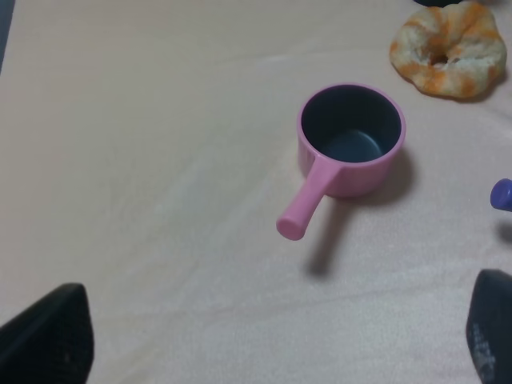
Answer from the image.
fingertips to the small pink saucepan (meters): 0.344
